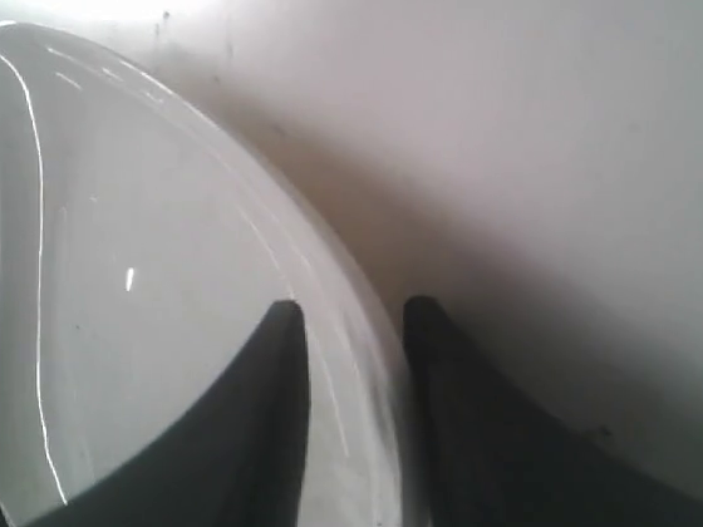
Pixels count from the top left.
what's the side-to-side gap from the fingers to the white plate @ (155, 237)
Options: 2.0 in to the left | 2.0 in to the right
2.0 in to the left
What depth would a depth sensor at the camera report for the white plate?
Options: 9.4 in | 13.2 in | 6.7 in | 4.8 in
6.7 in
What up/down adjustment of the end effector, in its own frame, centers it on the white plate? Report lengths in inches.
0.2 in up
